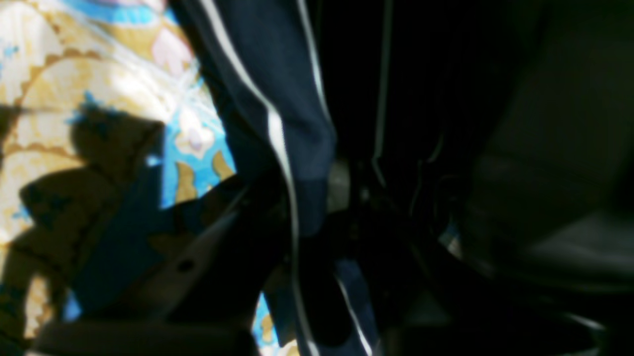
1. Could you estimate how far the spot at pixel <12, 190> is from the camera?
Depth: 2.9 in.
